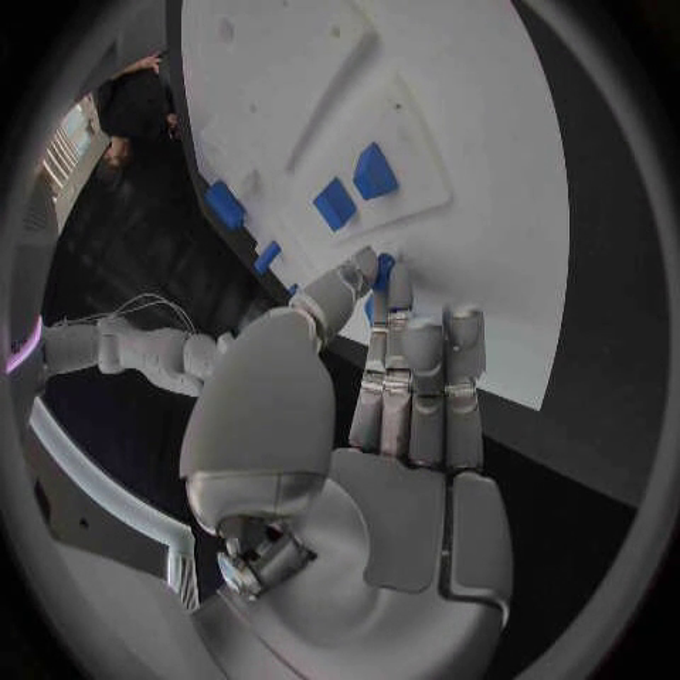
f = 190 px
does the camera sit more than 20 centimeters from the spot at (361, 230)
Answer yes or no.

No

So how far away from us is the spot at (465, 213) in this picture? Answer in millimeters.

That's 71 millimeters.

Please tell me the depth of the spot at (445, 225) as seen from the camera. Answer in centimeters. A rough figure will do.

Maybe 8 centimeters.

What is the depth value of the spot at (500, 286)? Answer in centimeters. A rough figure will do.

The depth is 8 centimeters.

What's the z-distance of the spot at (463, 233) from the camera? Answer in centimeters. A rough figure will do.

It's about 8 centimeters away.

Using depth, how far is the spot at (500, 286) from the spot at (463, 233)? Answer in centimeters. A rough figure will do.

3 centimeters

